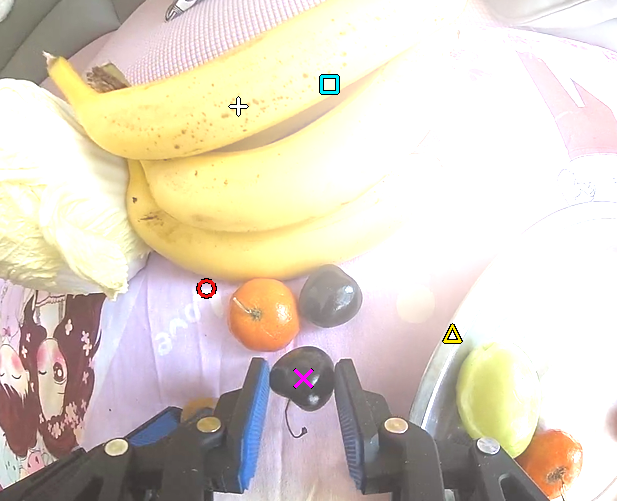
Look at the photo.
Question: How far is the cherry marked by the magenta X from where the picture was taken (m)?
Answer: 0.112 m

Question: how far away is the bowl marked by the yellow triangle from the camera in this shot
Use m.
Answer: 0.107 m

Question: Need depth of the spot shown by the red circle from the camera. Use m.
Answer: 0.175 m

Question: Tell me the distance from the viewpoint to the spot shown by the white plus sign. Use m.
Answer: 0.100 m

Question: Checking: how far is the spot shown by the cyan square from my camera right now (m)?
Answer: 0.103 m

